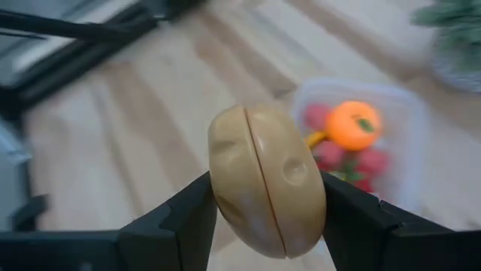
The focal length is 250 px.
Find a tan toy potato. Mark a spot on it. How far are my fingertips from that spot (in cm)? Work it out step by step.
Where the fingertips would meet: at (265, 178), depth ≈ 10.9 cm
Tan toy potato: at (267, 187), depth ≈ 7.3 cm
Ahead = object depth − fingertip depth = 7.3 − 10.9 = -3.6 cm
Right of the fingertips ≈ -0.3 cm
Down from the fingertips ≈ -0.4 cm
Total distance = √(ahead² + right² + down²) = √((-3.6)² + (-0.3)² + (-0.4)²) = 3.6 cm
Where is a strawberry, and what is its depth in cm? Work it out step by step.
Location: (318, 110)
Edge pixels: (312, 129), (320, 103)
Size in pixels = √((320 − 312)² + (129 − 103)²) = 27 px
Actual size ≈ 3.1 cm
Depth = focal length × actual size ÷ size in pixels = 250 × 3.1 ÷ 27 = 28.7 cm
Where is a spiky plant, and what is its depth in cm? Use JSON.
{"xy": [453, 15], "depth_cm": 22.4}
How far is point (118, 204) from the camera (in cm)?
31.9
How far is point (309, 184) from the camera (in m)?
0.079
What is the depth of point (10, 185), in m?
0.376
